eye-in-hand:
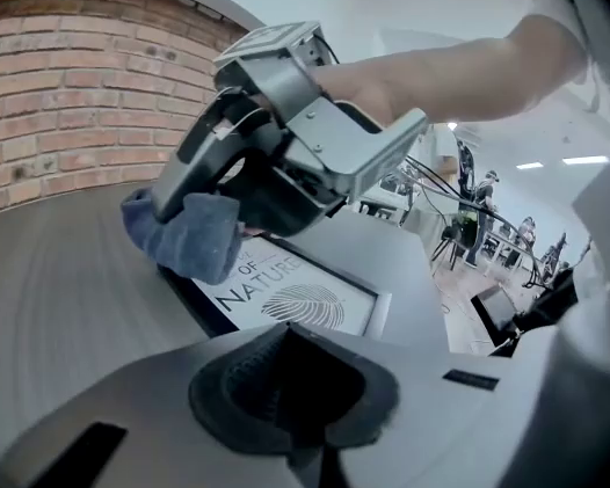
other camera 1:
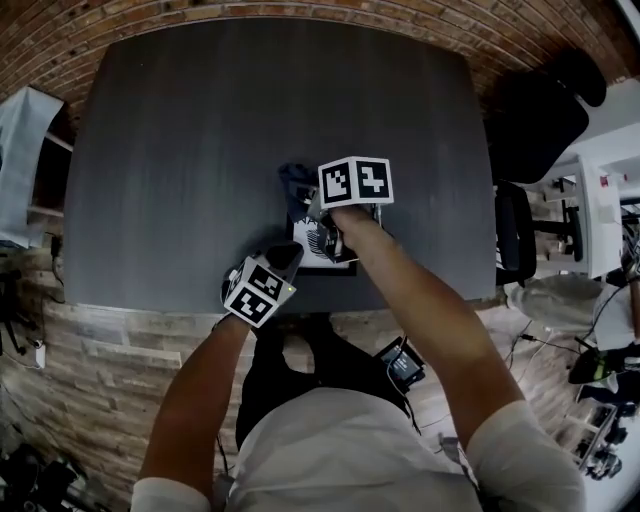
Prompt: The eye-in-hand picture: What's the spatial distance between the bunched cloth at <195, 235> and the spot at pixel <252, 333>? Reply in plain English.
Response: The vector from the bunched cloth at <195, 235> to the spot at pixel <252, 333> has a length of 3.0 inches.

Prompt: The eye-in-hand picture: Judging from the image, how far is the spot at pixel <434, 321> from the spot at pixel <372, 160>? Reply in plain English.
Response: A straight line from the spot at pixel <434, 321> to the spot at pixel <372, 160> would be 7.7 inches long.

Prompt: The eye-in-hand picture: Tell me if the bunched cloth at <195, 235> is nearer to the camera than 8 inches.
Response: yes

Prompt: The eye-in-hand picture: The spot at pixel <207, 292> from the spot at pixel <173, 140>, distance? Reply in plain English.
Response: From the spot at pixel <207, 292> to the spot at pixel <173, 140> it is 25.1 inches.

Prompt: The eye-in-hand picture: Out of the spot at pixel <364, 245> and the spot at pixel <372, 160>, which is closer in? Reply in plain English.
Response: Comparing the spot at pixel <364, 245> and the spot at pixel <372, 160>, the smaller distance from the camera belongs to the spot at pixel <372, 160>.

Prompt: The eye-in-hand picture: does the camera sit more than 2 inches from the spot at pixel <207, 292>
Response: yes

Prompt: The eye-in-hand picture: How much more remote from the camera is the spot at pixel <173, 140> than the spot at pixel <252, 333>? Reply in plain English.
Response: The additional distance from the camera to the spot at pixel <173, 140>, beyond the spot at pixel <252, 333>, is 15.1 inches.

